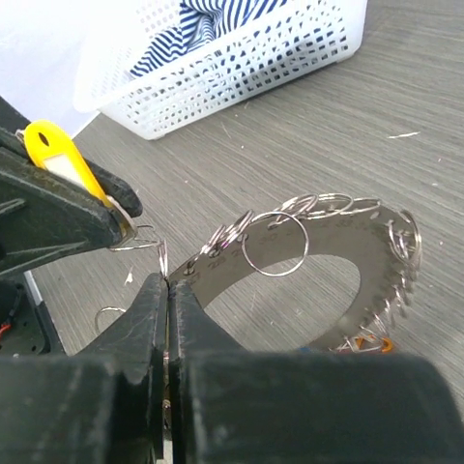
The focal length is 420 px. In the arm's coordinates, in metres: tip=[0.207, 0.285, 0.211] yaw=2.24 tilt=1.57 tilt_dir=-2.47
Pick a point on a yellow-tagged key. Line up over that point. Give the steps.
Yellow-tagged key: at (55, 157)
Where the gripper would land: (308, 426)
Error right in the image ≈ -0.012 m
Error up in the image ≈ 0.022 m
Image right, in the arm's axes = (cos(yaw), sin(yaw)) = (cos(2.24), sin(2.24)) = (-0.620, 0.784)
Image up, in the arm's axes = (-sin(yaw), cos(yaw)) = (-0.784, -0.620)
Move = error right * image right + error up * image up = -0.012 * (-0.620, 0.784) + 0.022 * (-0.784, -0.620) = (-0.010, -0.023) m
New position = tip + move = (0.207, 0.285) + (-0.010, -0.023) = (0.197, 0.262) m
Length of the move = sqrt((-0.010)^2 + (-0.023)^2) = 0.025 m
Already lined up (within 0.02 m)? 0.025 >= 0.02, so no
